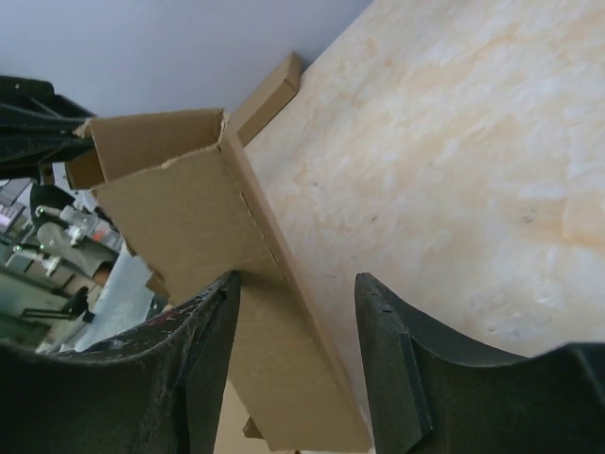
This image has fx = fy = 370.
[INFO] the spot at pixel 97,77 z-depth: 78.0 centimetres
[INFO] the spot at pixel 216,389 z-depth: 10.9 centimetres
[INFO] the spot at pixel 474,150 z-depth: 26.2 centimetres
